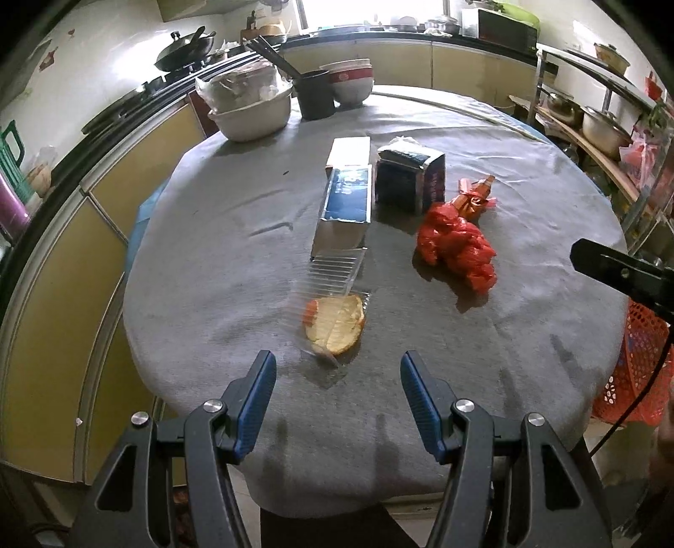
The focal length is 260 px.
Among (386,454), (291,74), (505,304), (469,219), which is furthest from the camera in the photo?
(291,74)

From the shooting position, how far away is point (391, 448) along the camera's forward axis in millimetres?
152

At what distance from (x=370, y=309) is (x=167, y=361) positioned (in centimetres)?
19.8

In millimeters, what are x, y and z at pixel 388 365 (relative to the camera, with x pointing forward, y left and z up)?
(185, -39, -57)

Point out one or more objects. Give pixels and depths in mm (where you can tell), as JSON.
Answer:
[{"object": "clear plastic tray", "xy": [326, 280]}, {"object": "orange peel", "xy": [334, 324], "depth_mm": 183}, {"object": "long blue-white box", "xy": [346, 211], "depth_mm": 201}, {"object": "black cup", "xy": [316, 98], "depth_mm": 419}, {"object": "round grey table", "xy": [526, 295], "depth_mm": 196}, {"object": "dark box", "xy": [410, 180], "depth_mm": 223}]

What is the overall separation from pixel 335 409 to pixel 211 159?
483 millimetres

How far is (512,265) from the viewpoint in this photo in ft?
0.71

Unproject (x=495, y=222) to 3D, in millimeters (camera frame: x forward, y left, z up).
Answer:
(247, -181, 75)

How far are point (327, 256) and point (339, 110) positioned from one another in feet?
1.41

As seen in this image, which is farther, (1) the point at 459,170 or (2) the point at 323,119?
(2) the point at 323,119

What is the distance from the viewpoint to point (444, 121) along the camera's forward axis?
402 mm

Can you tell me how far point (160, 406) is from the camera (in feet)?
1.66

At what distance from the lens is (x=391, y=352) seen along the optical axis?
19.0 centimetres

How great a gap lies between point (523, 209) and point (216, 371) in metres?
0.39

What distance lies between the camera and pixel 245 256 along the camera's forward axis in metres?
0.26

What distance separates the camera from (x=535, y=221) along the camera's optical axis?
0.24 meters

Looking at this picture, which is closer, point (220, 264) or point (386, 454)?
point (386, 454)

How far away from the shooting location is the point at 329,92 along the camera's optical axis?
1.379 ft
